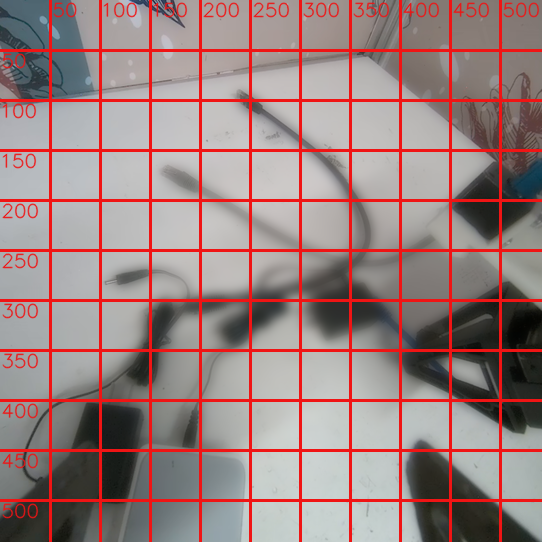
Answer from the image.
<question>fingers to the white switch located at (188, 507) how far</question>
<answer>12.4 cm</answer>
